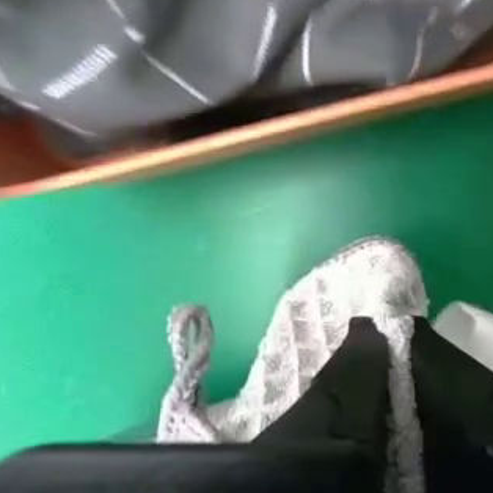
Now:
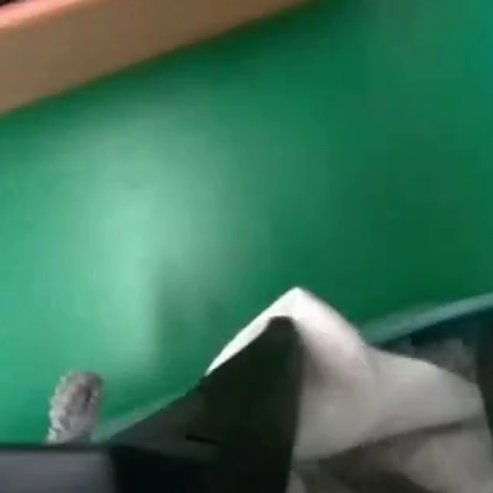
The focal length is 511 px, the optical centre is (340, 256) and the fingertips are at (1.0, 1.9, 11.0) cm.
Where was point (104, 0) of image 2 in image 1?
[435, 95]
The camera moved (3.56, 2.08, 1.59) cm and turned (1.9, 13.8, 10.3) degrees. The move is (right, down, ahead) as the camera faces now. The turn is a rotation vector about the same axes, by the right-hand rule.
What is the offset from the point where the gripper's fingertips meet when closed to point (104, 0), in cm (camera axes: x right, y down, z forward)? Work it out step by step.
In image 1: (435, 95)
Lens distortion: small
Corrected for the turn = (435, 95) rotated by (-1.9, -13.8, -10.3) degrees = (283, 112)
Parallax in x = 283 - 104 = 179 px
Pixels from centre = 283 - 340 = -57 px
Depth = (focal length · move right - pixels from centre · move ahead) / parallax = (511 · 3.56 - (-57) · 1.59) / 179 = (1819.16 - (-90.63)) / 179 = 1909.79 / 179 = 10.7 cm
Right of the camera = (x - centre x) · depth / focal length = (104 - 340) · 10.7 / 511 = -4.9 cm
Down from the camera = (y - centre y) · depth / focal length = (0 - 256) · 10.7 / 511 = -5.4 cm
Offset = (right, down, depth) - fingertips = (-4.9, -5.4, 10.7) - (1.0, 1.9, 11.0) = (-5.9, -7.3, -0.3) cm
Would the fingertips close on that exact spot? no
